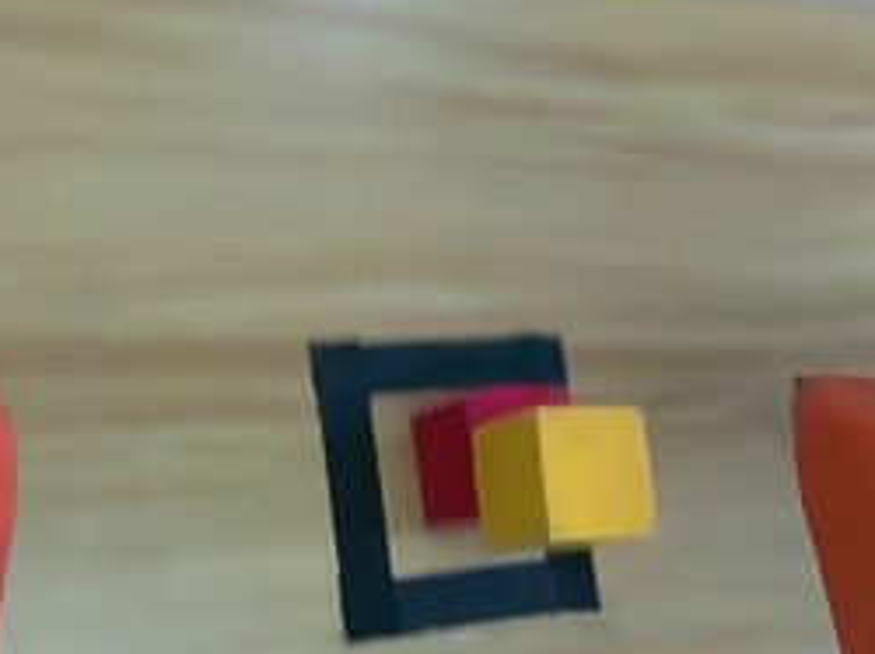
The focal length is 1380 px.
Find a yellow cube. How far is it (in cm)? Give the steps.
Pixel: (561, 473)
Opposite edges: (477, 484), (648, 467)
Span in the image = √((648 − 477)² + (484 − 467)²) = 172 px
Physical span ≈ 5.3 cm
Depth = focal length × physical span / span in the image = 1380 × 5.3 / 172 = 42.5 cm
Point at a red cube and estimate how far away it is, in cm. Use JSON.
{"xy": [446, 428], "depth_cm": 46.6}
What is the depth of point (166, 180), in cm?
46.9
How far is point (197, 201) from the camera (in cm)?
47.2
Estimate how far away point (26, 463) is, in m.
0.430
